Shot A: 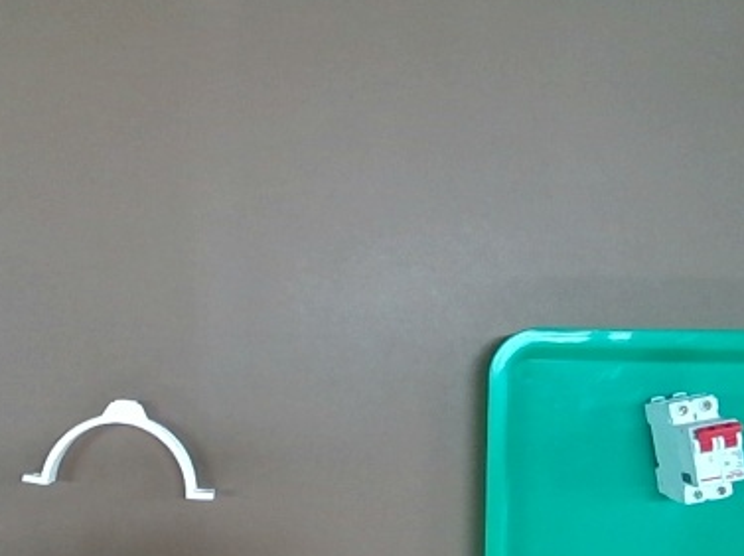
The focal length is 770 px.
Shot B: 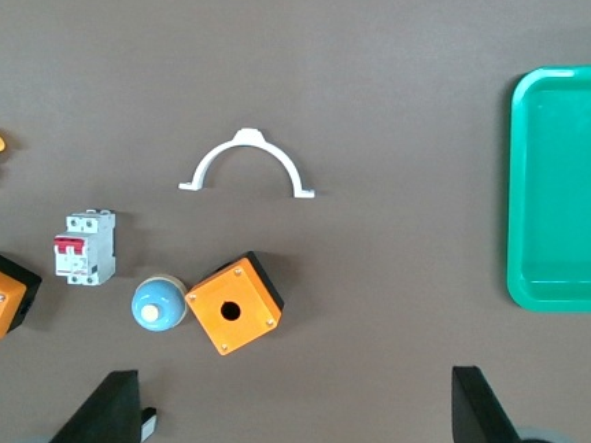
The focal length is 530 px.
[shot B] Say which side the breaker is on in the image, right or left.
left
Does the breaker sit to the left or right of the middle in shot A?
right
